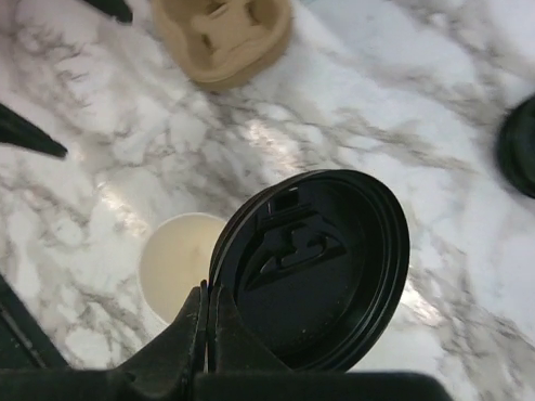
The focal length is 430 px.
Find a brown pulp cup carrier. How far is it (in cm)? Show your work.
Pixel: (223, 27)
Endpoints: (160, 34), (289, 34)
Size in the image = 289 − 160 = 129 px
Actual size ≈ 10.8 cm
Depth = focal length × actual size / size in the image = 430 × 10.8 / 129 = 36.0 cm
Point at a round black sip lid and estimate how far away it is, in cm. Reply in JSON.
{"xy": [310, 257], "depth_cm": 17.8}
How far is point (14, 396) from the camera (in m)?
0.03
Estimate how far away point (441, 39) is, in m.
0.38
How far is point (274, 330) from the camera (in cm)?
17.8
